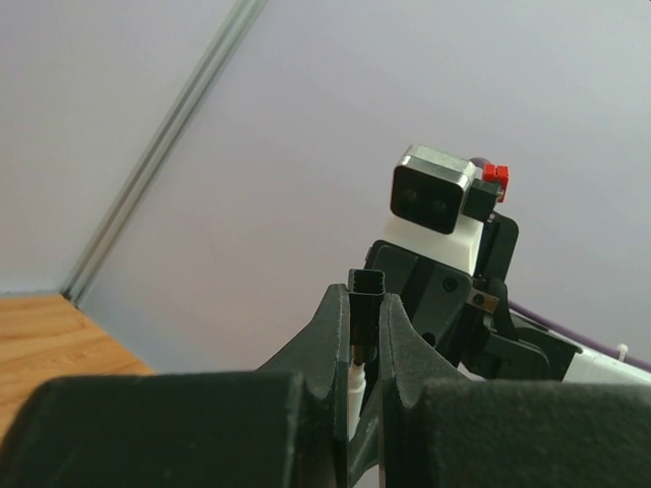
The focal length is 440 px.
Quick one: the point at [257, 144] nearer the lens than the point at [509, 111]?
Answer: no
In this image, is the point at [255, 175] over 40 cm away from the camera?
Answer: yes
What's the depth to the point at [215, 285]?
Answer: 80.0 cm
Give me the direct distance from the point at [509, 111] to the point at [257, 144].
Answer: 43.0 cm
